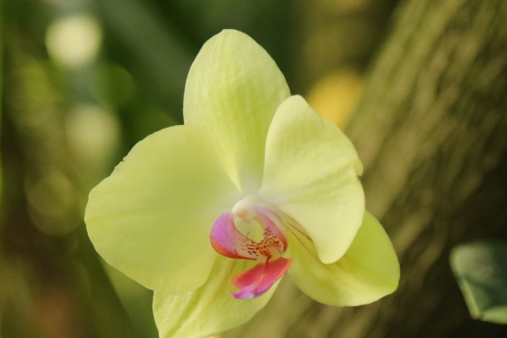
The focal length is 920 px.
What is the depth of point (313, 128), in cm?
23.9
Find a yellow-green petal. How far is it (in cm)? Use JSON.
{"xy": [160, 209], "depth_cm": 25.6}
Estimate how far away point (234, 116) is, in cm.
26.0
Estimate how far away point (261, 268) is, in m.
0.249
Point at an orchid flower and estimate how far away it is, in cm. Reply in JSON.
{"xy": [240, 202], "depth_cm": 25.5}
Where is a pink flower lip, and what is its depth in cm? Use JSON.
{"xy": [253, 251], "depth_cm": 25.1}
